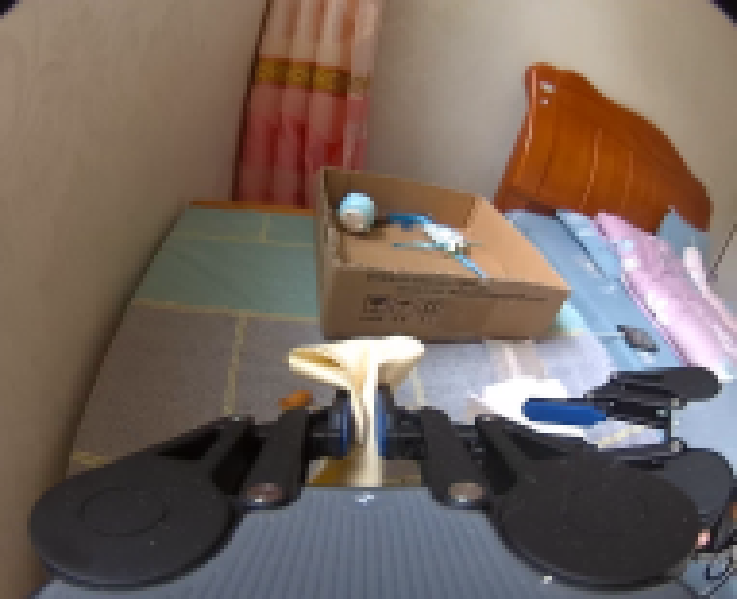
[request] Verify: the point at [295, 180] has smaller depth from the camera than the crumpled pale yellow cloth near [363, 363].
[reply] No
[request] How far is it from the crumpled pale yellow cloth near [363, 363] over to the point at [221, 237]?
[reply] Approx. 29.6 cm
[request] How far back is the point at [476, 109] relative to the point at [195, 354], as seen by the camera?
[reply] Approx. 84.1 cm
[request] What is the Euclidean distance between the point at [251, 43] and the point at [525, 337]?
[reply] Approx. 76.8 cm
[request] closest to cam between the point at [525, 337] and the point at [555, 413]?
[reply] The point at [555, 413]
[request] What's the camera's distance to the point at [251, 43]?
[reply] Approx. 55.0 cm
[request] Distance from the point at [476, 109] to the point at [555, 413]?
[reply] Approx. 124.8 cm
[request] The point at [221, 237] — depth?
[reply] Approx. 37.1 cm
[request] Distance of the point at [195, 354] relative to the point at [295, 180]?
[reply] Approx. 64.7 cm
